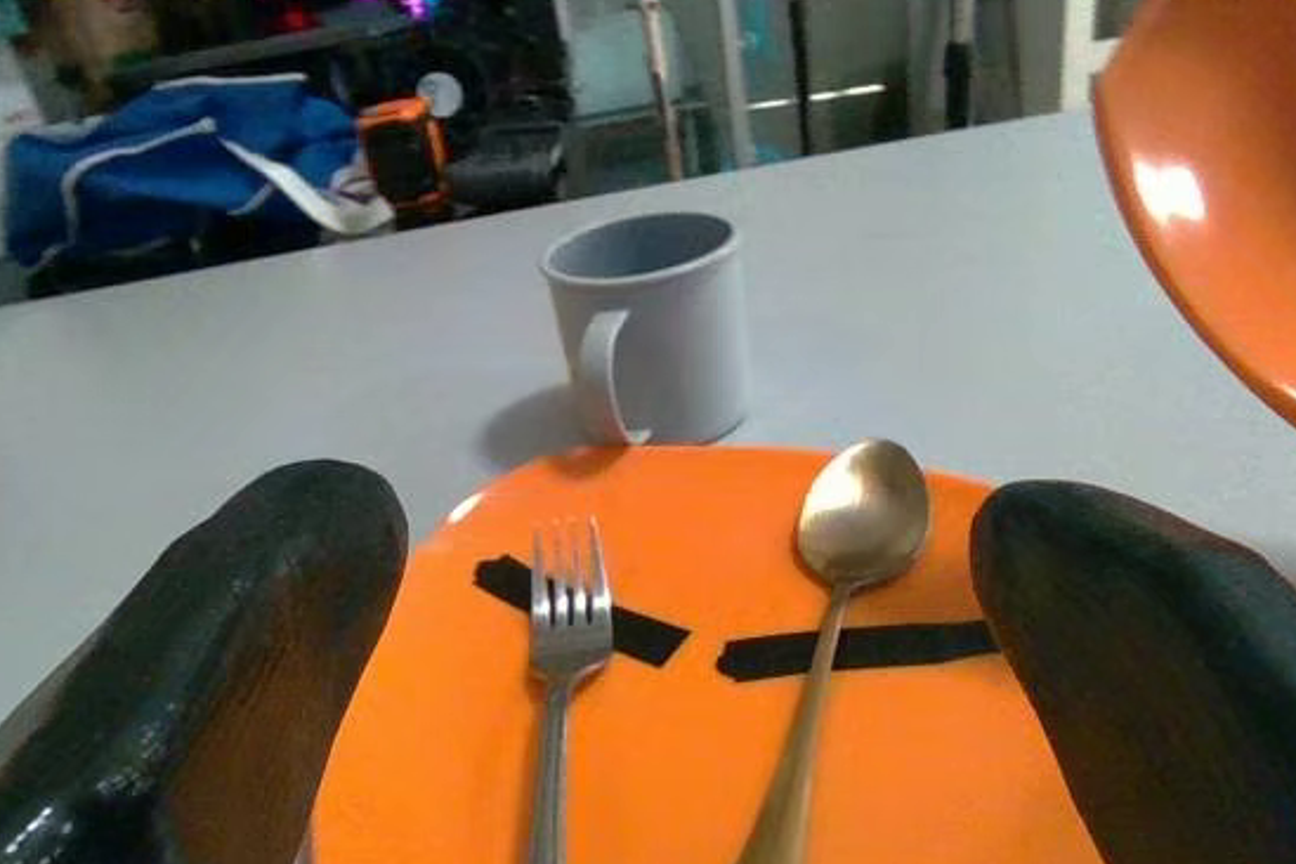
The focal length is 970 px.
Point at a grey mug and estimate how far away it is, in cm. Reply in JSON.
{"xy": [655, 322], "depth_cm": 37.4}
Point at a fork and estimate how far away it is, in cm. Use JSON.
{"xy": [553, 723], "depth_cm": 26.3}
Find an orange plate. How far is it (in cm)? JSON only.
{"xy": [888, 794], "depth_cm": 22.8}
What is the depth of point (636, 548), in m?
0.330
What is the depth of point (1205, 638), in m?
0.067
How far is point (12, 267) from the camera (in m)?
0.935
